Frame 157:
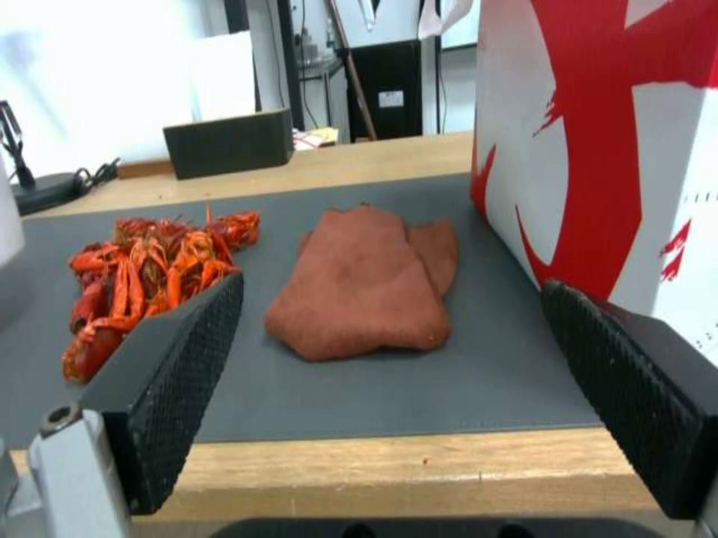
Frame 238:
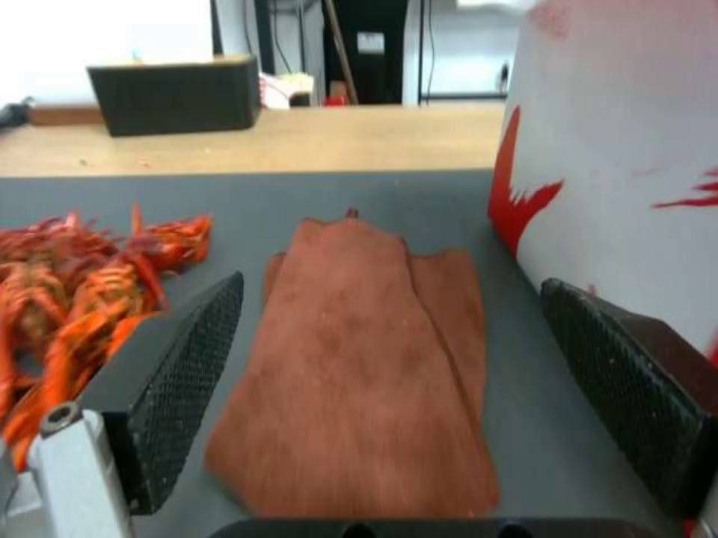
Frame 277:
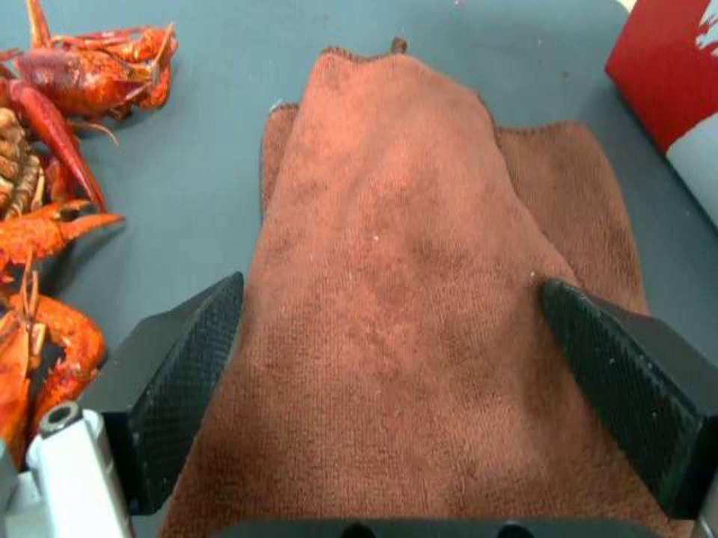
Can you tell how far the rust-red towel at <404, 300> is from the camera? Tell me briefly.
Approximately 126 mm.

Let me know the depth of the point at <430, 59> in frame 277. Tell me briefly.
It's roughly 243 mm from the lens.

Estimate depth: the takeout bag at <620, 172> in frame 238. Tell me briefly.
Looks like 187 mm.

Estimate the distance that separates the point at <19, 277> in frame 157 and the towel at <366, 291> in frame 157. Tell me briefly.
I get 450 mm.

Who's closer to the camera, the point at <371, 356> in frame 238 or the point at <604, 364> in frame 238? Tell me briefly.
The point at <604, 364> in frame 238 is the nearer one.

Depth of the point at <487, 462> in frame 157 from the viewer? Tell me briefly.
196 mm, roughly.

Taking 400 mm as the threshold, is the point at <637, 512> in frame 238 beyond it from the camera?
No.

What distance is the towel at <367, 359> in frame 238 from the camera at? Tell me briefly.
Roughly 216 mm from the viewpoint.

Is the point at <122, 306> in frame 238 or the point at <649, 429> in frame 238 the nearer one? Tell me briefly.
Should be the point at <649, 429> in frame 238.

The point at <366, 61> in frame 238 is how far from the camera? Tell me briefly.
2490 mm or so.

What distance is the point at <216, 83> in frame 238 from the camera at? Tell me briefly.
I'd estimate 557 mm.

